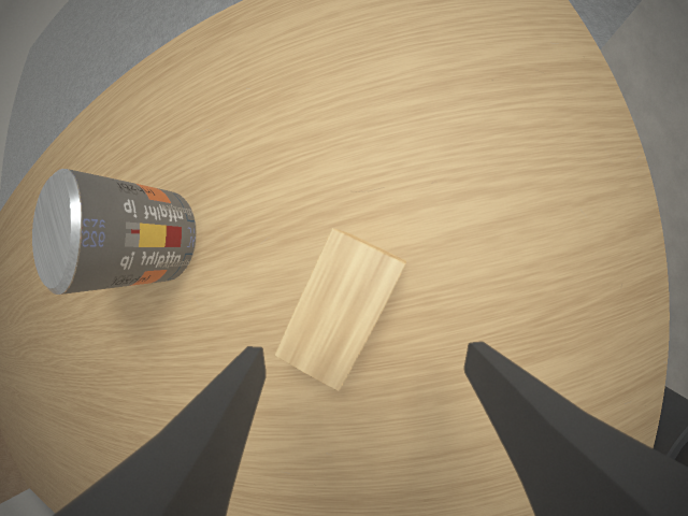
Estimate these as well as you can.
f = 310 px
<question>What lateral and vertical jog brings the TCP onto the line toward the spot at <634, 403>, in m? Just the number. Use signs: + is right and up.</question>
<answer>(+0.228, -0.088)</answer>
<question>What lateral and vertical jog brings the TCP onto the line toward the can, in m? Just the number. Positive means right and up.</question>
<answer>(-0.137, +0.043)</answer>
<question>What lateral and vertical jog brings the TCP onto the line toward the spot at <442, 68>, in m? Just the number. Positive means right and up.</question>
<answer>(+0.061, +0.150)</answer>
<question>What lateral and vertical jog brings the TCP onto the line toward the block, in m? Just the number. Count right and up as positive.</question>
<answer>(-0.010, +0.003)</answer>
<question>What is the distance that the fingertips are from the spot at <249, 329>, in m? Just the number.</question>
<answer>0.130</answer>
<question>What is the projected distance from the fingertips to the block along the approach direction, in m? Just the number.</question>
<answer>0.046</answer>
